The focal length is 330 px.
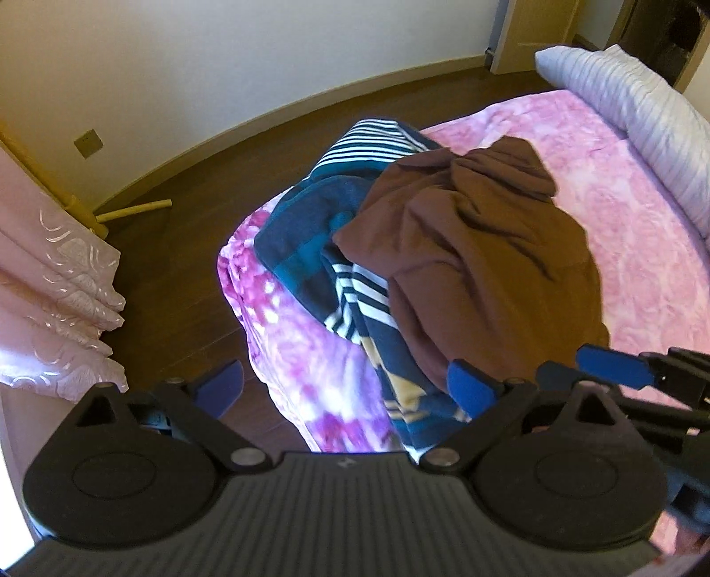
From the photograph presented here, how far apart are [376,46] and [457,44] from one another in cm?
51.8

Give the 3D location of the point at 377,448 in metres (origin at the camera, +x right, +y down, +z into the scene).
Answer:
(0.021, 0.140, 0.273)

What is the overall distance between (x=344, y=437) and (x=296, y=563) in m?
0.260

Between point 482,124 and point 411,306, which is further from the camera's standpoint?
point 482,124

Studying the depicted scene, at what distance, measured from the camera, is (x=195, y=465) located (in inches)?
2.16

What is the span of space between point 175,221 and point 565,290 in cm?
109.3

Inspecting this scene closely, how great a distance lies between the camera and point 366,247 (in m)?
0.265

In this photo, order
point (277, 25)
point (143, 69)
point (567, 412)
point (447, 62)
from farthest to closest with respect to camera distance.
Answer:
point (447, 62) > point (277, 25) > point (143, 69) > point (567, 412)

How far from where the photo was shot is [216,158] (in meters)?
1.084

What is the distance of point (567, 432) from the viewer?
0.062m

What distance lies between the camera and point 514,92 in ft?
4.503

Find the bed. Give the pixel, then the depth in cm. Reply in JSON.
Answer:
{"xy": [630, 249], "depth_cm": 40.0}

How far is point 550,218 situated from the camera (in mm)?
262

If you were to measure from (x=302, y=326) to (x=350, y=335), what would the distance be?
0.049m

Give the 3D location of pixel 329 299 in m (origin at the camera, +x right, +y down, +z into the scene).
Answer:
(-0.022, 0.006, 0.300)

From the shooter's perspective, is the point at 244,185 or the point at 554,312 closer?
the point at 554,312

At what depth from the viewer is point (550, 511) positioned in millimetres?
41

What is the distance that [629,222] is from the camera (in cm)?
41.9
